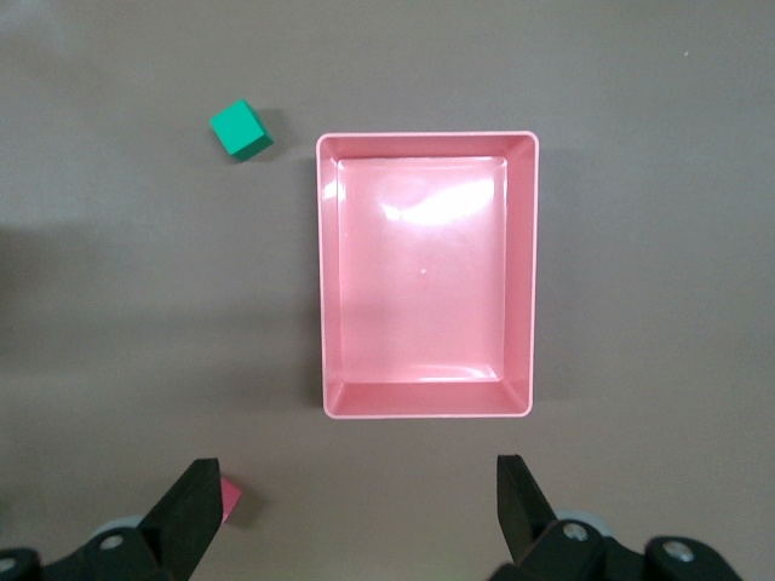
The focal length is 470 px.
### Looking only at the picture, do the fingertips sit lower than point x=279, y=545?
no

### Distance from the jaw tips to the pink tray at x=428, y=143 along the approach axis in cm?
40.3 cm

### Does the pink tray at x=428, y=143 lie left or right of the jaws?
right

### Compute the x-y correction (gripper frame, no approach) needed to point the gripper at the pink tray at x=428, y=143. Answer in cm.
right by 5.8 cm / up by 18.7 cm

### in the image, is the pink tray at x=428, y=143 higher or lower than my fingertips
higher

